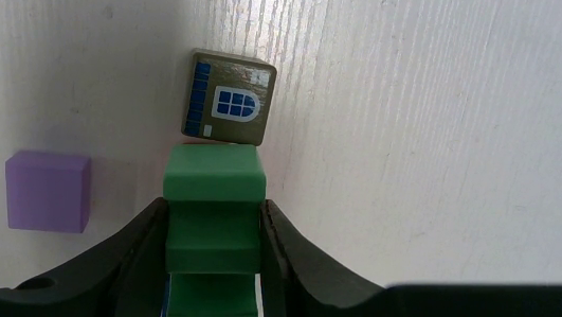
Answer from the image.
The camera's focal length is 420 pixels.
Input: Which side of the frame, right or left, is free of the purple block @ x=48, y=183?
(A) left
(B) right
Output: B
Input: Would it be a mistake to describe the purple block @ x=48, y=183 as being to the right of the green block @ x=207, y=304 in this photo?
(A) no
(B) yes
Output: B
